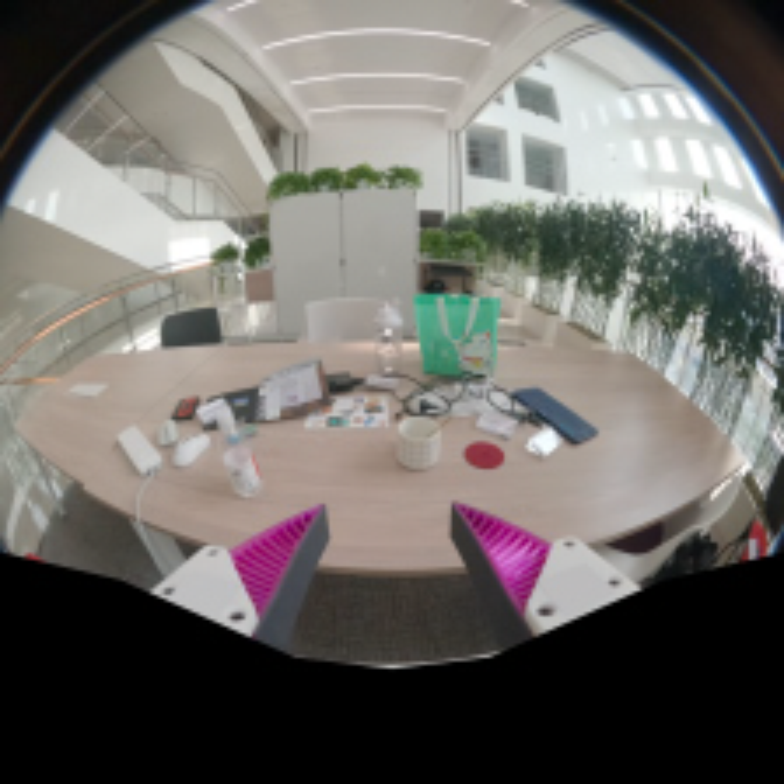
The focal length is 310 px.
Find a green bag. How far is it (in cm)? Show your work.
Location: (456, 337)
Opposite edges: (456, 295), (456, 376)
Span in the image = 376 - 295 = 81 px
Physical span ~ 25.4 cm
Distance = focal length * physical span / span in the image = 310 * 25.4 / 81 = 97.2 cm
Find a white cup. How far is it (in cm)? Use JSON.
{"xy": [421, 442], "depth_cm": 57.7}
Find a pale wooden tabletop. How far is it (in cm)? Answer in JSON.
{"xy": [351, 491], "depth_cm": 54.5}
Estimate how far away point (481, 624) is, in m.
0.853
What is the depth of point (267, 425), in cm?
73.0
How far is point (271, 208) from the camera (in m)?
2.606
